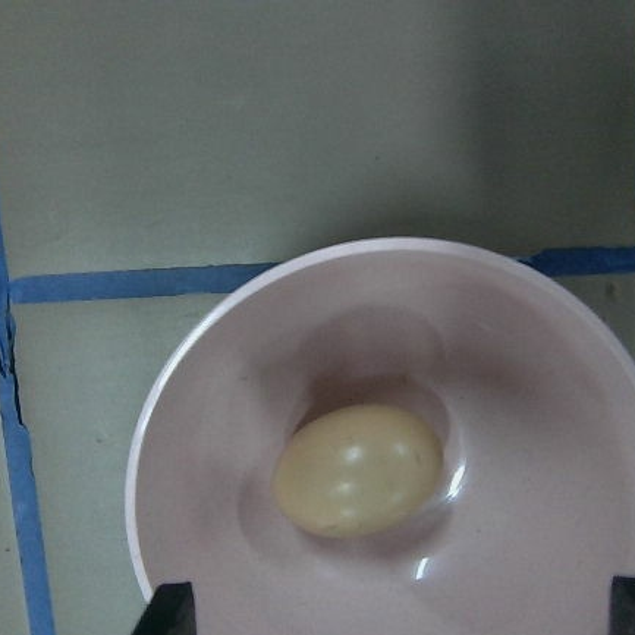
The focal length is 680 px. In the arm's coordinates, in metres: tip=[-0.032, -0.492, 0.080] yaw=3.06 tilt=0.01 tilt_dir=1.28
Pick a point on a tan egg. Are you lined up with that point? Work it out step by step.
Tan egg: pixel (358, 470)
Going straight down, the gripper lands at: (384, 508)
Gap right in the picture: about -0.008 m
Gap up in the picture: about 0.014 m
Picture right, in the arm's axes = (cos(yaw), sin(yaw)) = (cos(3.06), sin(3.06)) = (-0.997, 0.082)
Picture up, in the arm's axes = (-sin(yaw), cos(yaw)) = (-0.082, -0.997)
Move = gap right * picture right + gap up * picture up = -0.008 * (-0.997, 0.082) + 0.014 * (-0.082, -0.997) = (0.007, -0.015) m
Goal = tip + move = (-0.032, -0.492) + (0.007, -0.015) = (-0.025, -0.507) m
Distance to move = sqrt(0.007^2 + (-0.015)^2) = 0.017 m
Lined up (within 0.02 m)? 0.017 < 0.02, so yes
